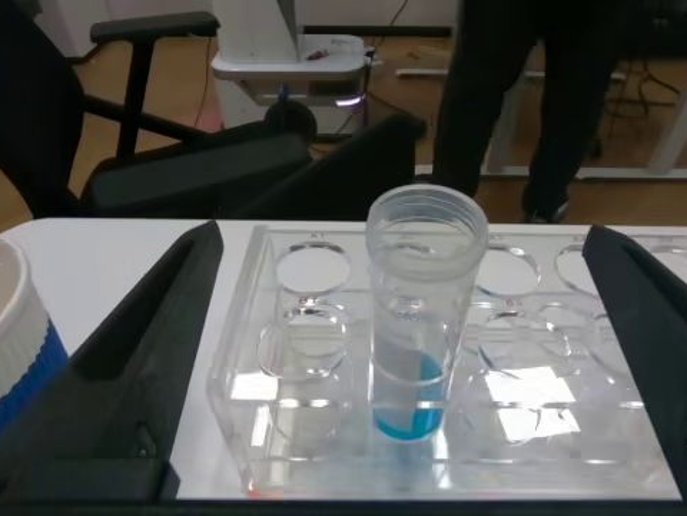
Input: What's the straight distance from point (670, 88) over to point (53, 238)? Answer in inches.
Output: 108.0 inches.
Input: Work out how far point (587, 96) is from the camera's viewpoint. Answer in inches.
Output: 41.9 inches.
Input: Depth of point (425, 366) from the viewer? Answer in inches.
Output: 5.5 inches.
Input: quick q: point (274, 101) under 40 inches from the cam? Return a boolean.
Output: False
